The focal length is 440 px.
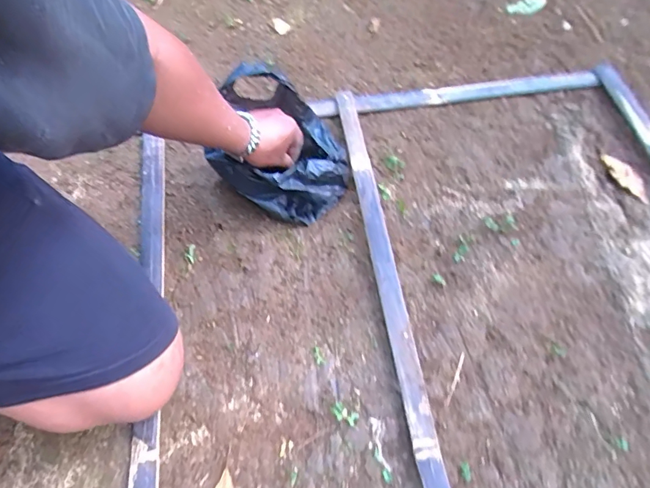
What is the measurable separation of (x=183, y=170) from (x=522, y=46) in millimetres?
672

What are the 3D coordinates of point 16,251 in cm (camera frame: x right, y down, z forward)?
(-25.9, 0.6, 36.0)

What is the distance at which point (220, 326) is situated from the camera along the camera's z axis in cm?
59.8

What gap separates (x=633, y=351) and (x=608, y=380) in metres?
0.057

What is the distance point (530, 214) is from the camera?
681mm

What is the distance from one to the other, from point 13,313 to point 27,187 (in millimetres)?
112

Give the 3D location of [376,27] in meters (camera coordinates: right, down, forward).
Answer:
(0.103, -0.435, 0.875)

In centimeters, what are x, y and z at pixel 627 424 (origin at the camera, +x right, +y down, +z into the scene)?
(35.8, 21.4, 55.3)

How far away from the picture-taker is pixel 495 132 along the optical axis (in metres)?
0.755

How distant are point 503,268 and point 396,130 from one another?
28.7 centimetres

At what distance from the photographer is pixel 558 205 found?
68.5 centimetres

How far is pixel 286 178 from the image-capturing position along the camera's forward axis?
0.621 metres

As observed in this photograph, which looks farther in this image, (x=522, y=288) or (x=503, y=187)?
(x=503, y=187)

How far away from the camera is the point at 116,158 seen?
71.8cm

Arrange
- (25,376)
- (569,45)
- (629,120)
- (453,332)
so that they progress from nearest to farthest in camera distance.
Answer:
(25,376), (453,332), (629,120), (569,45)

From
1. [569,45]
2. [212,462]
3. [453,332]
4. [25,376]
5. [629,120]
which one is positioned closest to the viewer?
[25,376]

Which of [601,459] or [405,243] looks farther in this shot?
[405,243]

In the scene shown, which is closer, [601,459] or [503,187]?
[601,459]

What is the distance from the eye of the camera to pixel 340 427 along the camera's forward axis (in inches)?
21.36

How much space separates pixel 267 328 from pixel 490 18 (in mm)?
741

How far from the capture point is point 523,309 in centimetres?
61.3

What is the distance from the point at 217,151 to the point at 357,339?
1.060 feet

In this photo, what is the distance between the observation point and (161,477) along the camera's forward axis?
520 mm
